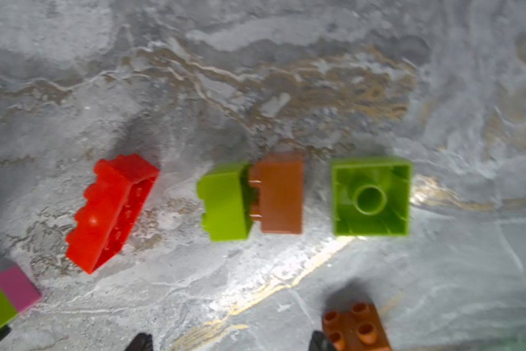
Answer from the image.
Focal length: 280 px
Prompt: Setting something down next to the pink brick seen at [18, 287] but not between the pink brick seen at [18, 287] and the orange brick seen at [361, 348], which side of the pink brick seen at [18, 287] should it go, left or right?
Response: left

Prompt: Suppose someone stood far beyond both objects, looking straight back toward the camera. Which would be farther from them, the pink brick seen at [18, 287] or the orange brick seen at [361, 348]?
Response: the orange brick

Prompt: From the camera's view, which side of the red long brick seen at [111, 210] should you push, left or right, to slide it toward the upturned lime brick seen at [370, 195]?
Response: left

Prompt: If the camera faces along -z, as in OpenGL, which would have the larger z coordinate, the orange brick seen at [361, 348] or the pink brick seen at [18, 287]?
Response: the orange brick

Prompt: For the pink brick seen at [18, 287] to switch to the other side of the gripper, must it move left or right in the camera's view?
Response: right

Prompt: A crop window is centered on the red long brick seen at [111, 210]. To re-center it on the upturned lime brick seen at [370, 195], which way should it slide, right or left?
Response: right

